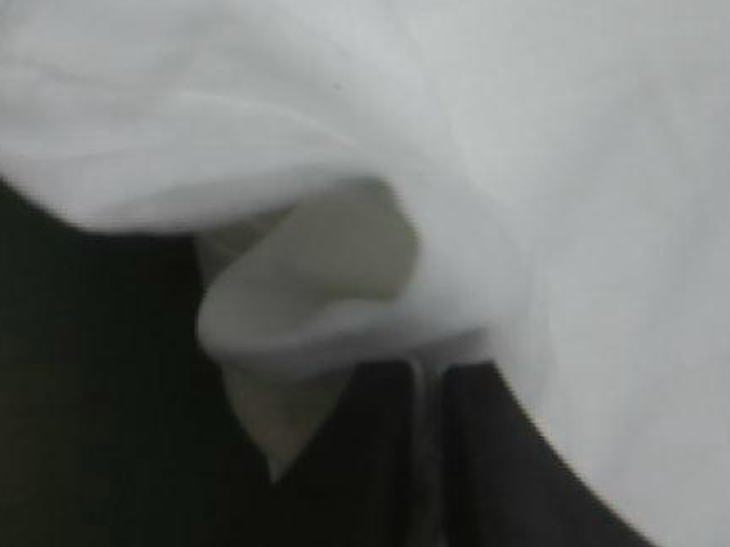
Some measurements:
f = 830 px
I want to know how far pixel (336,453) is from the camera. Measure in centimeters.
~8.9 cm.
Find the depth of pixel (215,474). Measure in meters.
~0.164 m.
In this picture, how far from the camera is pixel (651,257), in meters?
~0.166 m.
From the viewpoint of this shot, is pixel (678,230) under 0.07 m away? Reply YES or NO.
NO.
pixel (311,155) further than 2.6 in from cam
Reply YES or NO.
YES.
